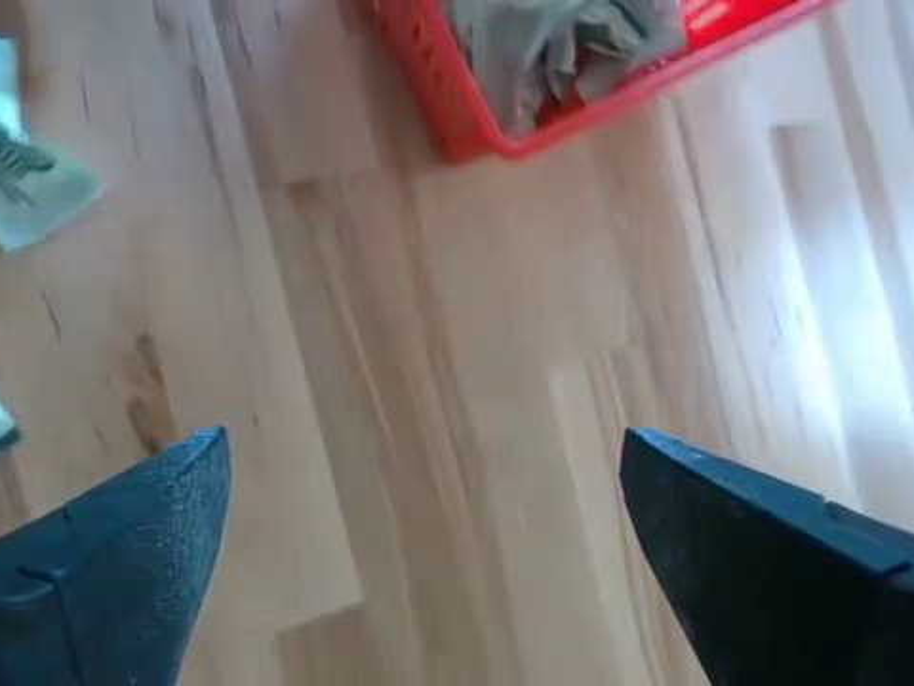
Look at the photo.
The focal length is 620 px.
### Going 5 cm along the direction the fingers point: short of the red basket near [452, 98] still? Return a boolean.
true

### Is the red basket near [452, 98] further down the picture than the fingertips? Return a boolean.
false

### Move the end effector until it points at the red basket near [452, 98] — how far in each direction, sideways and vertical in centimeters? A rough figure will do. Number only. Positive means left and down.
[-1, -6]

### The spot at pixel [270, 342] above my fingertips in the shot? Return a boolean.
true

